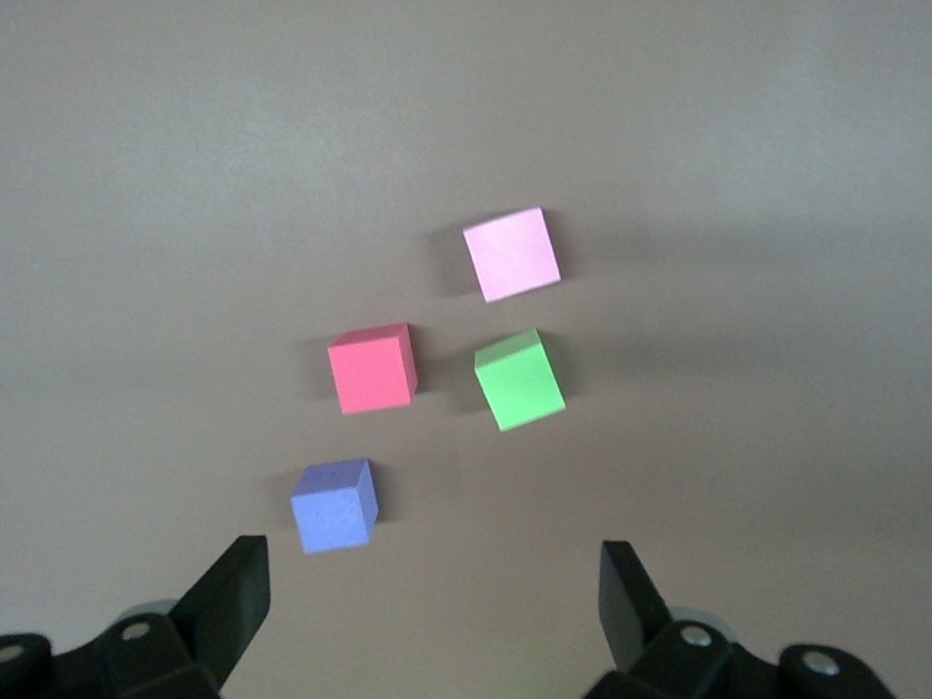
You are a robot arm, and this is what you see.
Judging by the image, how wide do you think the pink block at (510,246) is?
about 2.4 in
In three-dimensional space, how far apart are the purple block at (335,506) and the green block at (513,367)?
about 8.0 in
